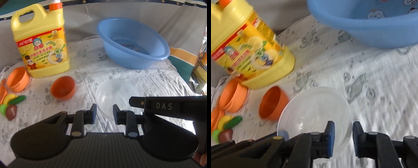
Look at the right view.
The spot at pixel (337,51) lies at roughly 30.9 cm from the camera.
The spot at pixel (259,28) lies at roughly 29.7 cm from the camera.
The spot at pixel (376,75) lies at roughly 24.2 cm from the camera.
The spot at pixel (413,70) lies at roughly 21.1 cm from the camera.
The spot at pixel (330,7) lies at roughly 29.4 cm from the camera.
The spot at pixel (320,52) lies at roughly 33.8 cm from the camera.
